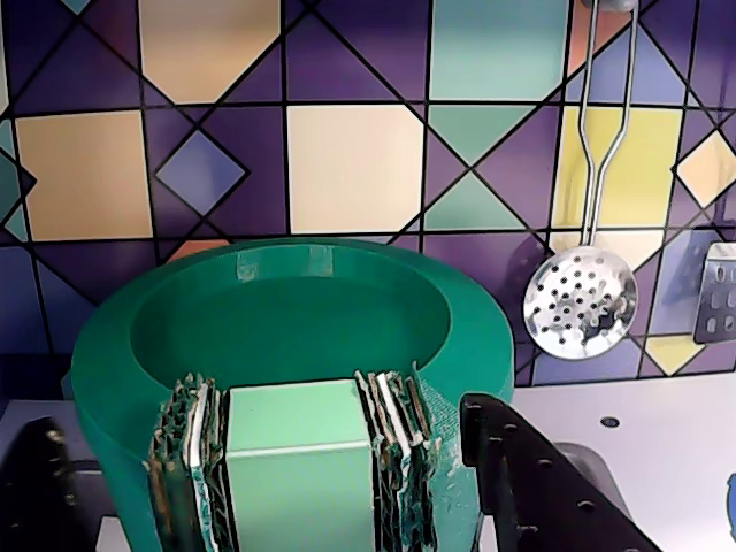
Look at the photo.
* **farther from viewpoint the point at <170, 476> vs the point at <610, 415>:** point at <610, 415>
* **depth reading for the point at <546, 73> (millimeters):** 275
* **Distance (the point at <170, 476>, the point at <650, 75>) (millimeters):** 248
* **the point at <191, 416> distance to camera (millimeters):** 104
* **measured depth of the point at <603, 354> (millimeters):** 341
